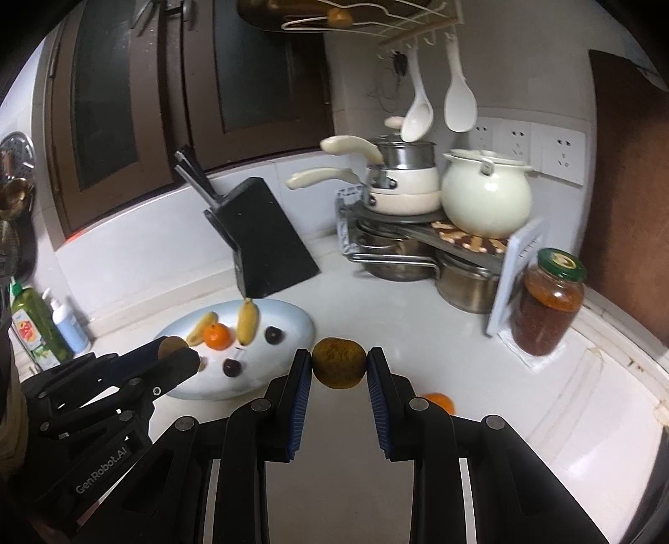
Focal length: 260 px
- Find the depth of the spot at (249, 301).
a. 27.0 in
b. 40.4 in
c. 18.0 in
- c
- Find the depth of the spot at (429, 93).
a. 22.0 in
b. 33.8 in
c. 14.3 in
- c
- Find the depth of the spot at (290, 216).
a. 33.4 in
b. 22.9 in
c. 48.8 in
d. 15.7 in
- b
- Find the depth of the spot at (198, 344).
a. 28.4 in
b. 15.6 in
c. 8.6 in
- b
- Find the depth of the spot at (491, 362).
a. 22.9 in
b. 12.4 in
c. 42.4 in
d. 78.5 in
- b
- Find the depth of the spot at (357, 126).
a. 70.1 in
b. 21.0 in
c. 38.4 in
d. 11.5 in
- b
